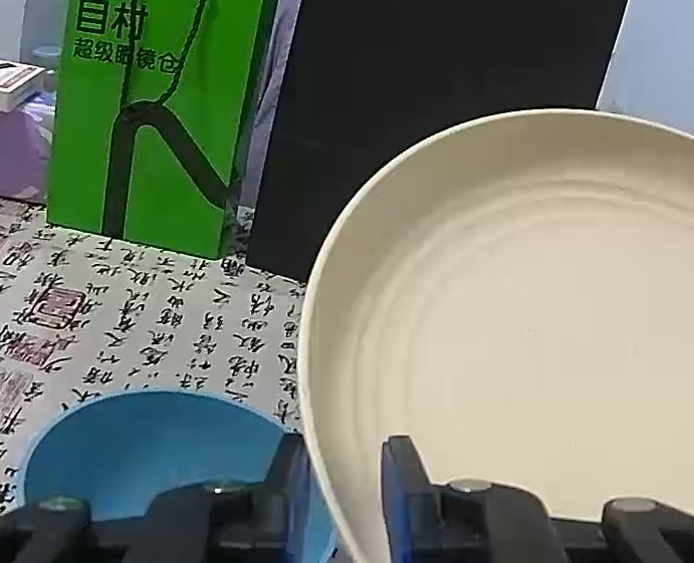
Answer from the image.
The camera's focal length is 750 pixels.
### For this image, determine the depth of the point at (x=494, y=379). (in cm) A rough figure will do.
20 centimetres or so.

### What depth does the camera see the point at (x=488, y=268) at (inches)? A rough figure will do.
The point at (x=488, y=268) sits about 9 inches away.

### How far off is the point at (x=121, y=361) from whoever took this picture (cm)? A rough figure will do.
The depth is 54 centimetres.

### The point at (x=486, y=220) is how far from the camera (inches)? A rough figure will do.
Close to 9 inches.

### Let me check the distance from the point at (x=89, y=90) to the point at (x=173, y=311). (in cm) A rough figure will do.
I get 22 centimetres.

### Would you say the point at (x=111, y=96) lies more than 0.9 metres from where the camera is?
nope

